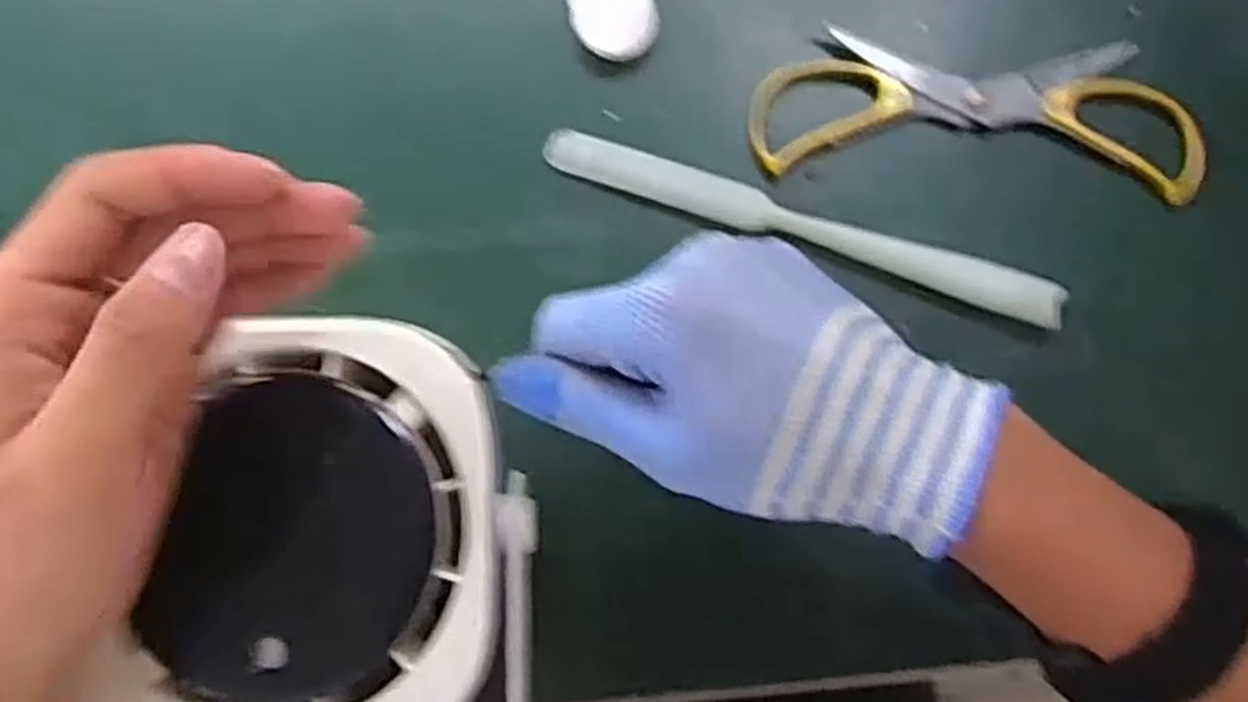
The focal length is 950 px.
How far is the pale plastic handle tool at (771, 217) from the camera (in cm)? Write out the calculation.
Edges: (545, 141), (1060, 310)
Physical span across the line of sight ≈ 24.8 cm
Span in the image = sqrt((1060 - 545)^2 + (310 - 141)^2) = 542 px
Depth = focal length * physical span / span in the image = 950 * 24.8 / 542 = 43.5 cm
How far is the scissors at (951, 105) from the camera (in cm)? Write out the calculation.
Edges: (749, 100), (1202, 130)
Physical span across the line of sight ≈ 21.3 cm
Span in the image = sqrt((1202 - 749)^2 + (130 - 100)^2) = 454 px
Depth = focal length * physical span / span in the image = 950 * 21.3 / 454 = 44.6 cm
